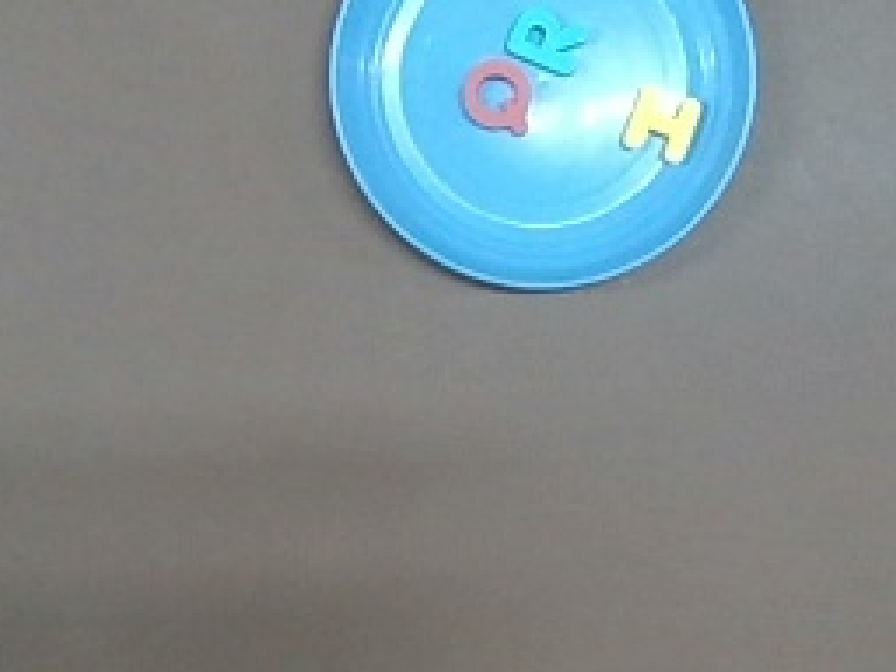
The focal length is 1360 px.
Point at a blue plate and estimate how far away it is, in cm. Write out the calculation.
Position in the image: (544, 61)
Edge pixels: (330, 77), (754, 77)
Span in the image = 754 - 330 = 424 px
Physical span ≈ 19.7 cm
Distance from the camera = focal length * physical span / span in the image = 1360 * 19.7 / 424 = 63.2 cm
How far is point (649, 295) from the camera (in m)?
0.654
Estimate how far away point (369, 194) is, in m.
0.633
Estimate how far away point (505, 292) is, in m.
0.655
